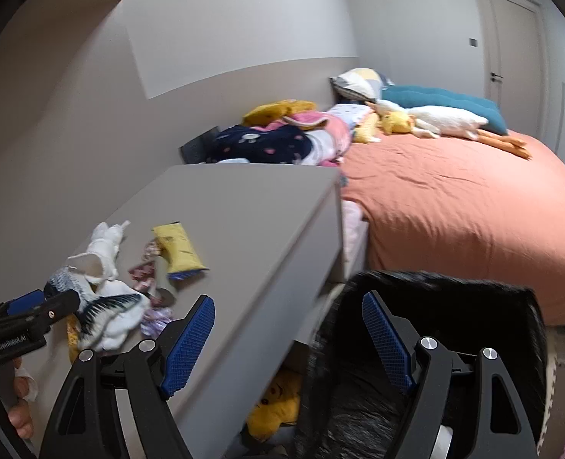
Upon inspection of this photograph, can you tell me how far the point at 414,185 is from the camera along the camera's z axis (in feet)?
2.578

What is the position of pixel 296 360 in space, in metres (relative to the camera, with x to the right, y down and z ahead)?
(0.041, 0.406, 0.645)

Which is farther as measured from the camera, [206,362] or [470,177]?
[470,177]

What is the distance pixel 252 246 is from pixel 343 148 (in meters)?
0.834

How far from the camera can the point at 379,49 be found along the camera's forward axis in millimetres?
1930

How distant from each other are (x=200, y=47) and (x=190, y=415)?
903 millimetres

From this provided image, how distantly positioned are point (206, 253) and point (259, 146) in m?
0.382

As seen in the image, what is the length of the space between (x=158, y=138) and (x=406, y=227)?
80.8 centimetres

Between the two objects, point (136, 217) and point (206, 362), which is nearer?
point (206, 362)

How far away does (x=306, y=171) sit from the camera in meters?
0.401

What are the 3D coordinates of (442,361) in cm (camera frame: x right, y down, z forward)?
(5.4, 4.4, 5.6)

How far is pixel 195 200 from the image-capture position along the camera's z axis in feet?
1.349

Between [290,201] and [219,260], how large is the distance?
0.438 feet

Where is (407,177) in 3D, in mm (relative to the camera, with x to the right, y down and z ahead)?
(493, -211, 823)

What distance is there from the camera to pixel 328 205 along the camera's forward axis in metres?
0.372

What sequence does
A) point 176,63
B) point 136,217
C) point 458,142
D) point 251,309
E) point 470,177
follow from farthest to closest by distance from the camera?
point 458,142 → point 470,177 → point 176,63 → point 136,217 → point 251,309

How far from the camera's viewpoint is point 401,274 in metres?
0.272

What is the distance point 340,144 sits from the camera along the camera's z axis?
35.93 inches

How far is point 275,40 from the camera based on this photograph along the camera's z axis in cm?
88.1

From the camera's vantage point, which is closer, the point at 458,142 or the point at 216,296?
the point at 216,296

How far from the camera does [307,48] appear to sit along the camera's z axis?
114.4 cm

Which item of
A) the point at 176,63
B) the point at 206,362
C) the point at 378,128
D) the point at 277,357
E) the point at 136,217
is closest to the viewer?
the point at 206,362

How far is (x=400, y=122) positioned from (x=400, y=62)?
5.299ft
